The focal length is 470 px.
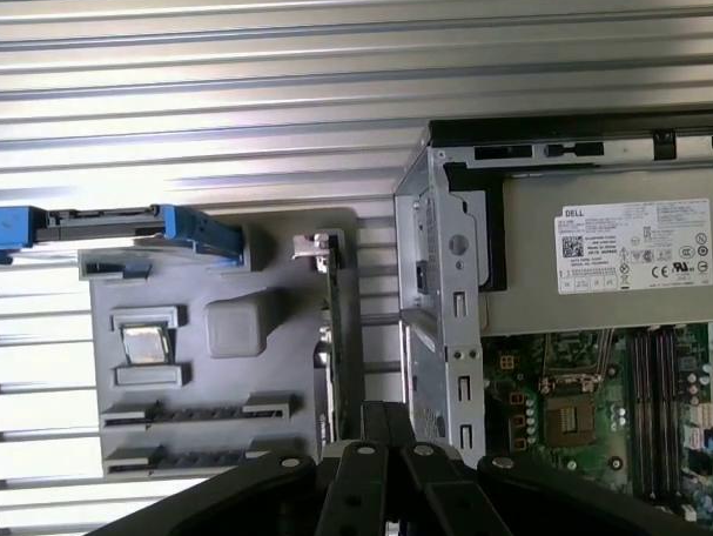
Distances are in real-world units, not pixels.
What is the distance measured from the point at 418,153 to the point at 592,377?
0.246 meters

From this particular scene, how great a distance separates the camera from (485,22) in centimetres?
37.8

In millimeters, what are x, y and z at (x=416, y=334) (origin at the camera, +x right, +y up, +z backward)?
(37, -41, -287)

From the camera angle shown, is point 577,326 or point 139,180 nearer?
point 577,326

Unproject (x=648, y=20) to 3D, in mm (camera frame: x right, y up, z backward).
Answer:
(238, 201, -378)

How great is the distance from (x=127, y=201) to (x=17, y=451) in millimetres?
226

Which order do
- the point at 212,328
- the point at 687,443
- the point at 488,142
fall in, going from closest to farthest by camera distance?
the point at 488,142 < the point at 212,328 < the point at 687,443

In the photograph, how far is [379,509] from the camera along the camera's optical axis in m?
0.083

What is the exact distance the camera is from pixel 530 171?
22.1cm

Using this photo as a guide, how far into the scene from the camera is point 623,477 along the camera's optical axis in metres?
0.371

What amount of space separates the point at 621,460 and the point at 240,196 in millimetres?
375

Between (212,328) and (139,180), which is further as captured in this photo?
(139,180)

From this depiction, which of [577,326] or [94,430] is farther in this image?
[94,430]

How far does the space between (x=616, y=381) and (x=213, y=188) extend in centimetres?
36.0

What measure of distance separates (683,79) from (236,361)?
428 millimetres

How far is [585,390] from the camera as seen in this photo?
368 millimetres

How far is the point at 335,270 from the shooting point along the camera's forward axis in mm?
317

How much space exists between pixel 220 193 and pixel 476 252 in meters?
0.241

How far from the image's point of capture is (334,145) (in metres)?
0.378

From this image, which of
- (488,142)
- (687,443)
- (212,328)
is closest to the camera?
(488,142)

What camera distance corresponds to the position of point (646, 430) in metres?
0.367

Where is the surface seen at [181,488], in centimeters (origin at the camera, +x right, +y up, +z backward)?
(-14.4, -18.1, -37.6)

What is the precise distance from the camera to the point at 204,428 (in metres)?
0.370
